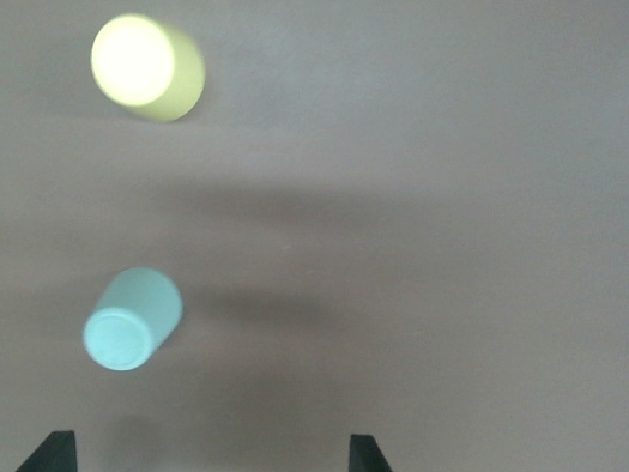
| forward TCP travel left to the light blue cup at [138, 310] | 212mm. |
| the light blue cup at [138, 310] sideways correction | Left: 76mm. |
